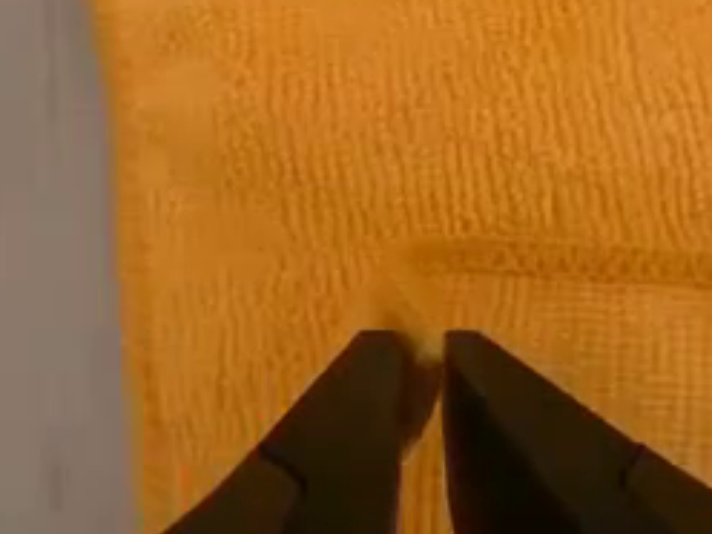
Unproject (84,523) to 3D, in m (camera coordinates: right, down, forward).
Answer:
(-0.038, 0.035, 0.131)

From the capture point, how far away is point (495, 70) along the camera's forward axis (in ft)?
0.413

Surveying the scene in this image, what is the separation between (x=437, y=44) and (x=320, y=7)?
1.8cm

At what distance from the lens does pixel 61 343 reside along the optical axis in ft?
0.443

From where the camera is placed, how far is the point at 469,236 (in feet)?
0.406

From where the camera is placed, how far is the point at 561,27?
0.413ft

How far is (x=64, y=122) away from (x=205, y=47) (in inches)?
0.98

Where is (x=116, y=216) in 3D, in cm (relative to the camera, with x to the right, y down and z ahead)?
(-3.5, -0.7, 13.5)

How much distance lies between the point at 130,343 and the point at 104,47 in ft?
0.145

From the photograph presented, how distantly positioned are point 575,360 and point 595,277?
11mm

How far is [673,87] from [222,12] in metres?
0.064

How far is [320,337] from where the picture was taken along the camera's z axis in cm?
12.7

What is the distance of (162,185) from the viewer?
0.133m

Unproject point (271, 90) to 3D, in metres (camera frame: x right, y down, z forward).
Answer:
(-0.012, -0.025, 0.130)

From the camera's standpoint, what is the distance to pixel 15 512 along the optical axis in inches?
5.24

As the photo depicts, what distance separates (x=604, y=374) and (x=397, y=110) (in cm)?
4.4

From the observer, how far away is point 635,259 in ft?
0.398

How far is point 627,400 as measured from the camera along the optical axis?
0.392 ft
